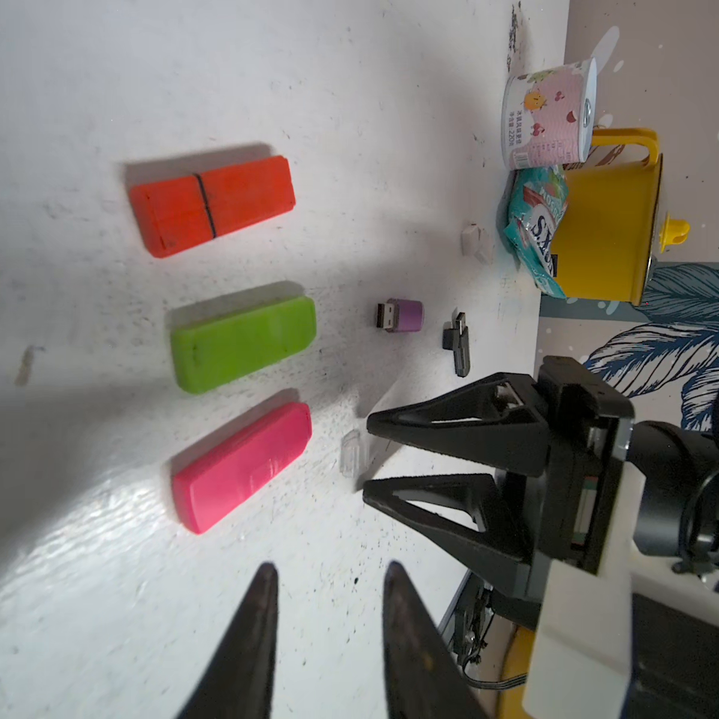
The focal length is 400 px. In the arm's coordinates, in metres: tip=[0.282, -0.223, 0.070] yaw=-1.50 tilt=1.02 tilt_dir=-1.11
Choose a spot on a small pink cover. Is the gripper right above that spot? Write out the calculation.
Small pink cover: at (254, 455)
Going straight down, the gripper lands at: (202, 520)
Gap right in the image ≈ 0.021 m
Gap up in the image ≈ 0.013 m
Image right, in the arm's axes = (cos(yaw), sin(yaw)) = (cos(-1.50), sin(-1.50)) = (0.071, -0.997)
Image up, in the arm's axes = (-sin(yaw), cos(yaw)) = (0.997, 0.071)
Move = gap right × image right + gap up × image up = 0.021 × (0.071, -0.997) + 0.013 × (0.997, 0.071) = (0.014, -0.020) m
Target = tip + move = (0.282, -0.223) + (0.014, -0.020) = (0.296, -0.243) m
Distance to move = √(0.014² + (-0.020)²) = 0.024 m
Lined up (within 0.02 m)? 0.024 ≥ 0.02, so no
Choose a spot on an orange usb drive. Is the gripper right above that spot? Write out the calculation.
Orange usb drive: at (194, 208)
Going straight down, the gripper lands at: (202, 520)
Gap right in the image ≈ -0.001 m
Gap up in the image ≈ 0.084 m
Image right, in the arm's axes = (cos(yaw), sin(yaw)) = (cos(-1.50), sin(-1.50)) = (0.071, -0.997)
Image up, in the arm's axes = (-sin(yaw), cos(yaw)) = (0.997, 0.071)
Move = gap right × image right + gap up × image up = -0.001 × (0.071, -0.997) + 0.084 × (0.997, 0.071) = (0.084, 0.007) m
Target = tip + move = (0.282, -0.223) + (0.084, 0.007) = (0.366, -0.216) m
Distance to move = √(0.084² + 0.007²) = 0.084 m
Lined up (within 0.02 m)? 0.084 ≥ 0.02, so no
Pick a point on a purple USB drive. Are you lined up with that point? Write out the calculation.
Purple USB drive: at (398, 313)
Going straight down, the gripper lands at: (202, 520)
Gap right in the image ≈ 0.125 m
Gap up in the image ≈ 0.053 m
Image right, in the arm's axes = (cos(yaw), sin(yaw)) = (cos(-1.50), sin(-1.50)) = (0.071, -0.997)
Image up, in the arm's axes = (-sin(yaw), cos(yaw)) = (0.997, 0.071)
Move = gap right × image right + gap up × image up = 0.125 × (0.071, -0.997) + 0.053 × (0.997, 0.071) = (0.062, -0.121) m
Target = tip + move = (0.282, -0.223) + (0.062, -0.121) = (0.344, -0.344) m
Distance to move = √(0.062² + (-0.121)²) = 0.136 m
Lined up (within 0.02 m)? 0.136 ≥ 0.02, so no
